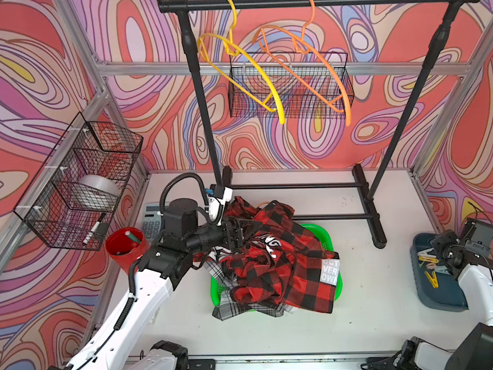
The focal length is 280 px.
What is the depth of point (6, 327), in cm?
60.8
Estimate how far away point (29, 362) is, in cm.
65.9
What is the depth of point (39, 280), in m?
0.700
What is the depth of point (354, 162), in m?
1.238
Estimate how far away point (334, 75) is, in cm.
61.1
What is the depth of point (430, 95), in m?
1.001
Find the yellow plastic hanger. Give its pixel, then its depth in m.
(222, 56), 0.909 m
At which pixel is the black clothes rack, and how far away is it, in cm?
(450, 0), 58.9 cm
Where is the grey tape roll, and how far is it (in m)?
(101, 192), 0.714 m
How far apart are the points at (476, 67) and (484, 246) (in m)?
0.600
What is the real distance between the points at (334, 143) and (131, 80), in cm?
77.9
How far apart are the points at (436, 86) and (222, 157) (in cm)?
83.7
